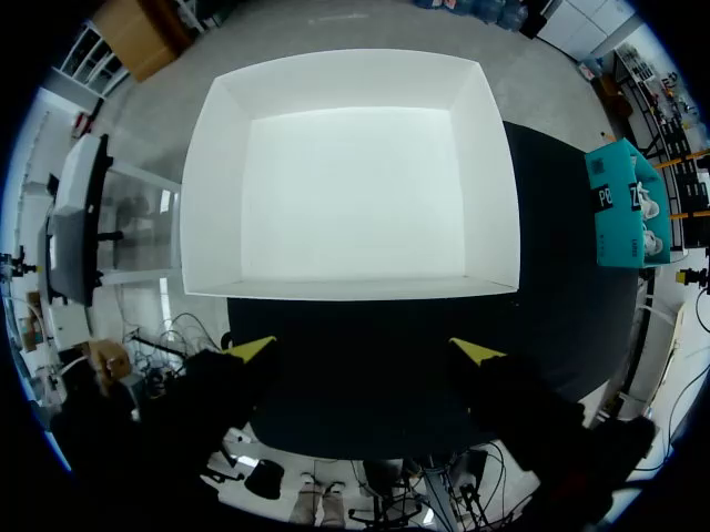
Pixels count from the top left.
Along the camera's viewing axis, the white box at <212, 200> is 10.6 inches out.
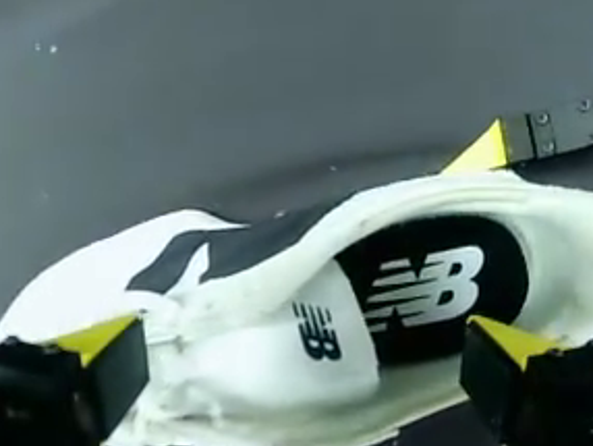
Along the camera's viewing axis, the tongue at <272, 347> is 5.6 inches out.
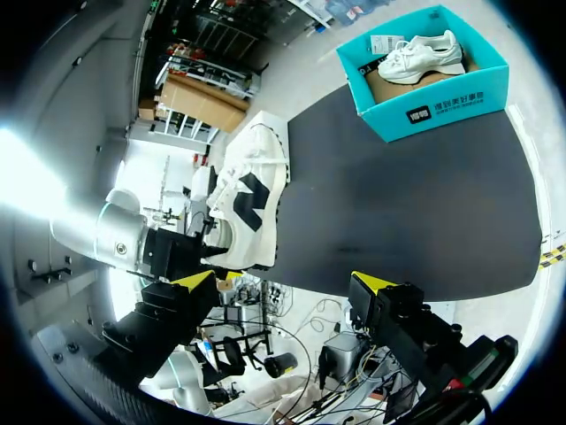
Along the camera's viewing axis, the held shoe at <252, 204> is 12.5 inches out.
